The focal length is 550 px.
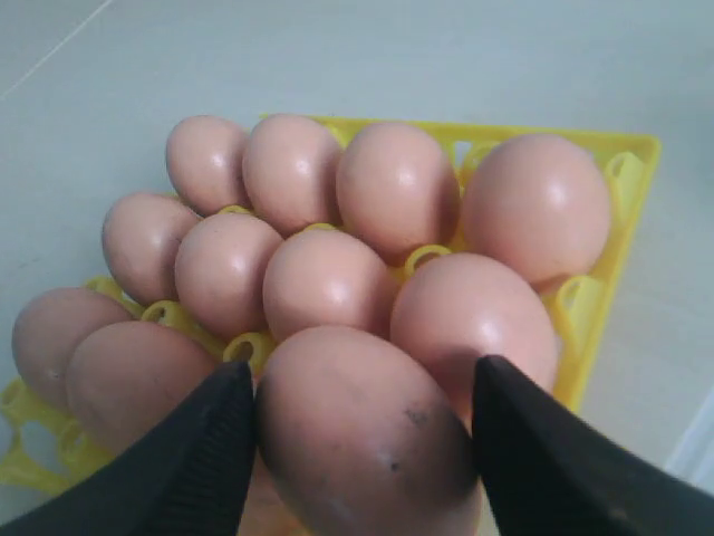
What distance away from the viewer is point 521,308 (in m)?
0.132

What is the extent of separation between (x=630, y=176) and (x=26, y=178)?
44.4cm

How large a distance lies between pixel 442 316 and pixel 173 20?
49.6cm

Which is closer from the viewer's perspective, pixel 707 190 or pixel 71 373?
pixel 71 373

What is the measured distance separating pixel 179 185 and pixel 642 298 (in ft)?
0.615

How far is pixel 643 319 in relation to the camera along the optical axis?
0.613 feet

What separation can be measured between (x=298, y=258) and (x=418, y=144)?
55 mm

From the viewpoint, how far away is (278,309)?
0.162 meters

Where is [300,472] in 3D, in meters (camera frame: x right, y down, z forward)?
(-0.010, 0.042, 0.101)

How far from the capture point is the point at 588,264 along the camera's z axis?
15.8 centimetres

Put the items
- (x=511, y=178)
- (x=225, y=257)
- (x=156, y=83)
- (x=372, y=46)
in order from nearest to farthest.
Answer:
(x=511, y=178)
(x=225, y=257)
(x=372, y=46)
(x=156, y=83)

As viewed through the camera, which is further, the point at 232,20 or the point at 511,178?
the point at 232,20

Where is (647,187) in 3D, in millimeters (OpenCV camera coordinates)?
(93, -19, 176)

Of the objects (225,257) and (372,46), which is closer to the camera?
(225,257)

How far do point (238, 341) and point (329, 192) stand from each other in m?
0.065

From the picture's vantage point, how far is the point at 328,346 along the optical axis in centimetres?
11.4

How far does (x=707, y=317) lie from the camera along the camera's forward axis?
0.590 ft

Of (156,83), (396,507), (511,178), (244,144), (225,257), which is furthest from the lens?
(156,83)

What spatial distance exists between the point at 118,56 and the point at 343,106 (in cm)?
30.5

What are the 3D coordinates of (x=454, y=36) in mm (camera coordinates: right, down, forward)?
(59, -125, 331)

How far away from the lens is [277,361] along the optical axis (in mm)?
117

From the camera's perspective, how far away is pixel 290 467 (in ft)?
0.338

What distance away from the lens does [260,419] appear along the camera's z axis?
0.112 meters
